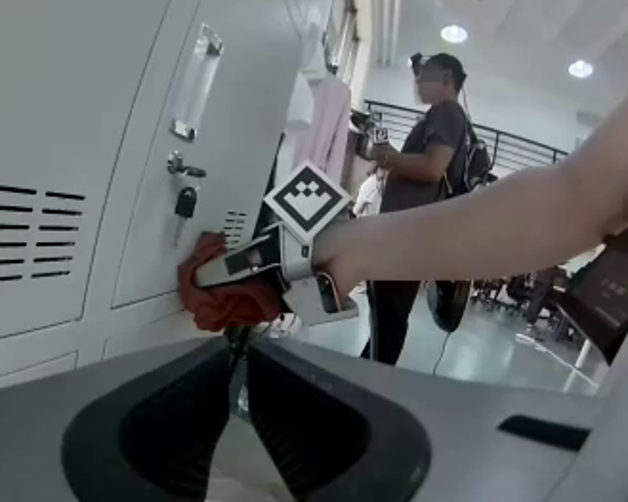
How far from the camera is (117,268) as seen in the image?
7.88 inches

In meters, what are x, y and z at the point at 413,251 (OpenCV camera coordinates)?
(0.099, 0.001, 0.298)

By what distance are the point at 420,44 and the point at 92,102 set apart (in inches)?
210.62

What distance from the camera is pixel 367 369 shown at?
0.308 feet

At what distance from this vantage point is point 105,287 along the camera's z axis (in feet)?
0.64

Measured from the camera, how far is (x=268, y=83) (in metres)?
0.35

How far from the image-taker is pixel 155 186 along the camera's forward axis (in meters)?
0.21

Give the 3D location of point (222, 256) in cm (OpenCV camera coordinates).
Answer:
(-9.7, 0.8, 30.1)

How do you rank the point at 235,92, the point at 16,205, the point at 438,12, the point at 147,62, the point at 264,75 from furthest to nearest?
the point at 438,12
the point at 264,75
the point at 235,92
the point at 147,62
the point at 16,205

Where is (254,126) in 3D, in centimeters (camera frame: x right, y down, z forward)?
(-7.4, -16.6, 35.7)

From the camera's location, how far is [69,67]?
10.1 centimetres

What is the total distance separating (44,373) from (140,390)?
18.4cm

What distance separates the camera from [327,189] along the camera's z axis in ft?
0.94

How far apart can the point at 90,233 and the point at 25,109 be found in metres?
0.10

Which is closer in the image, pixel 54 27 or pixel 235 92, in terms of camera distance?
pixel 54 27

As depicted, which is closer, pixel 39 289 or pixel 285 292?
pixel 39 289

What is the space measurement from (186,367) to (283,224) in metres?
0.21

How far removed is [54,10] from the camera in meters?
0.08

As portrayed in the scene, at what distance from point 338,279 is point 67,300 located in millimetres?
247

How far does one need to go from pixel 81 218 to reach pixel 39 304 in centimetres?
6.7

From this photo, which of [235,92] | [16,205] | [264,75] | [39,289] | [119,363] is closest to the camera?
[119,363]

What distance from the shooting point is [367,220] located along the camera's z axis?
0.30m

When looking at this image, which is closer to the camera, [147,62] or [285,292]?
[147,62]
